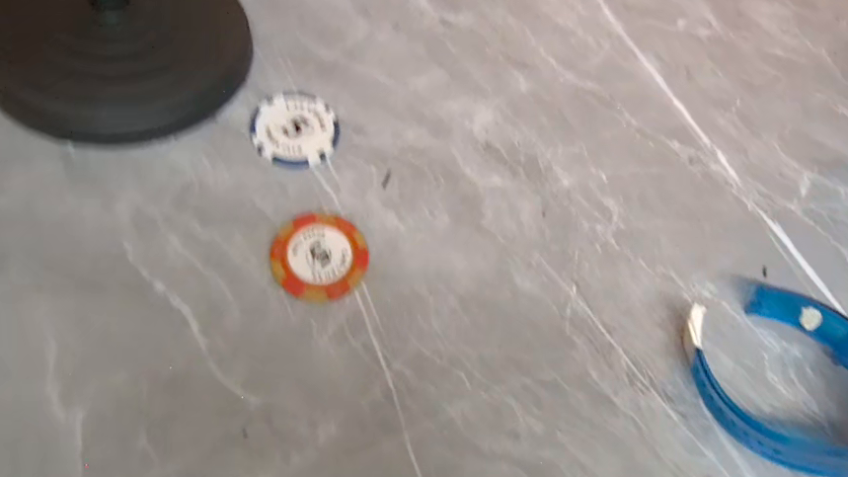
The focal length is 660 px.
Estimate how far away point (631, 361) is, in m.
0.284
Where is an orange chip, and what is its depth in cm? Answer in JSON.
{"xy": [320, 257], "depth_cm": 27.7}
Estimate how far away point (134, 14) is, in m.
0.302
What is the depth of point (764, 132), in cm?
38.3
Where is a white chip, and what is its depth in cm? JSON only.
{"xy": [294, 127], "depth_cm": 31.0}
